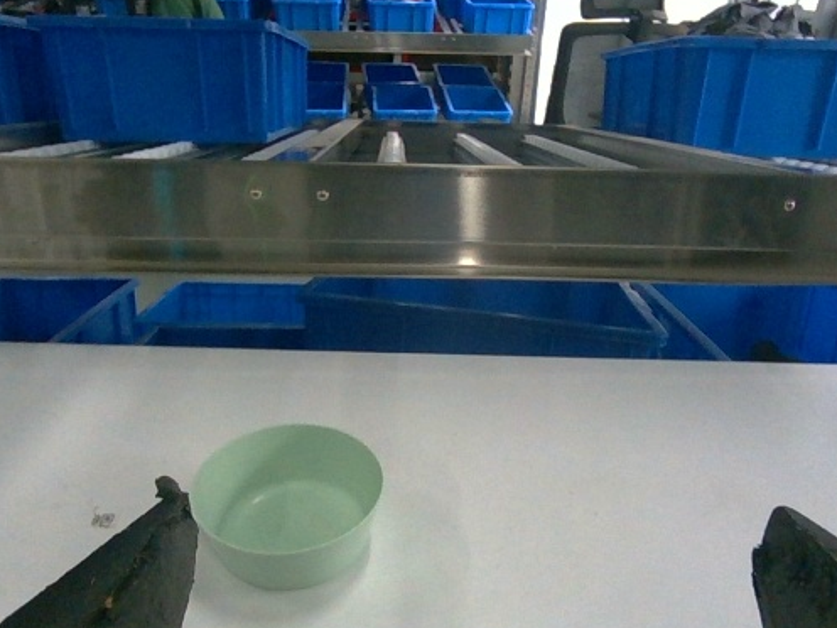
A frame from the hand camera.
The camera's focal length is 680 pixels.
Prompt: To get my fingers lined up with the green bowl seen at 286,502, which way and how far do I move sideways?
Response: Left 0.103m

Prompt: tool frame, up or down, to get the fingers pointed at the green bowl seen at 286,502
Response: Down

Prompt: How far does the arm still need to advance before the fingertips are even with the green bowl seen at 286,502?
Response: Approx. 0.278m

